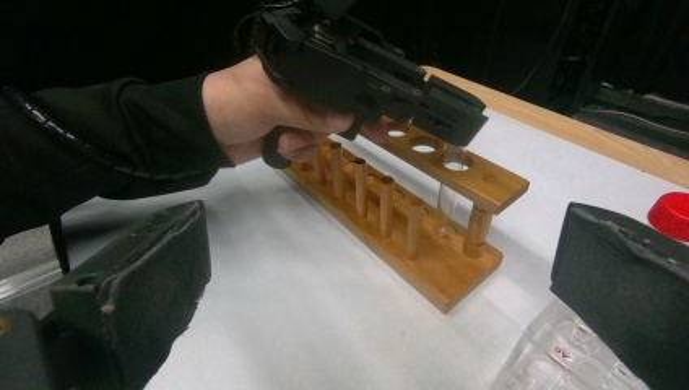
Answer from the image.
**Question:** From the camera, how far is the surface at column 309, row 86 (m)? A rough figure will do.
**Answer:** Approximately 0.19m.

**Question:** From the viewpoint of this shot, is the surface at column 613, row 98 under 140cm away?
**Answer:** No.

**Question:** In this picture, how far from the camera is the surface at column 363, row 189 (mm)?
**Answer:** Approximately 286mm.

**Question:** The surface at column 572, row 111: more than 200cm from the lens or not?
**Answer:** No.

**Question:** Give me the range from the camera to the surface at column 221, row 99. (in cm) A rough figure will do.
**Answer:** Approximately 22cm.

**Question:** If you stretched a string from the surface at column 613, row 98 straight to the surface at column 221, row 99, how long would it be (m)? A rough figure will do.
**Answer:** Approximately 2.16m.

